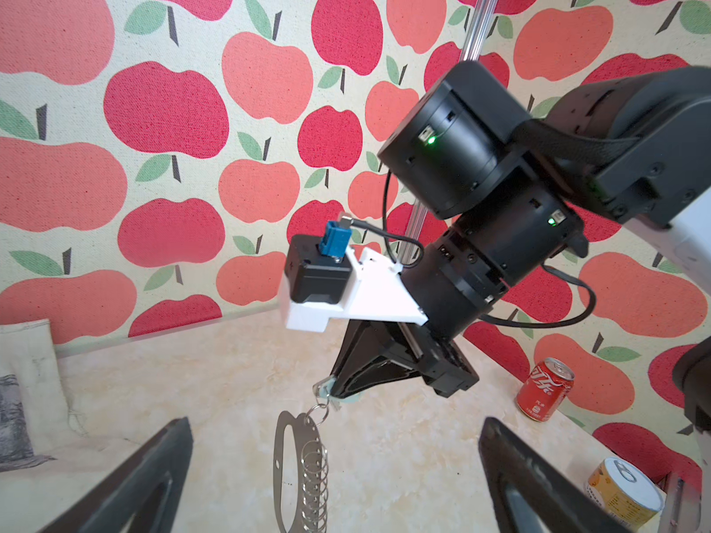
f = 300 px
Of pixel [453, 184] and pixel [231, 70], which sits deeper in the scene? Pixel [231, 70].
Range to pixel [585, 414]? 73.0 cm.
distance from camera to pixel [357, 90]? 68.4 cm.
Say the depth of pixel [553, 168]. 15.7 cm.
Looking at this photo, what's the depth of pixel [56, 257]? 44.1 cm.
How far does pixel [634, 504] lie from the point of view of this shot? 48.1 cm.
Quick check: how far is pixel [357, 90] from pixel [453, 184]? 63.6 cm.
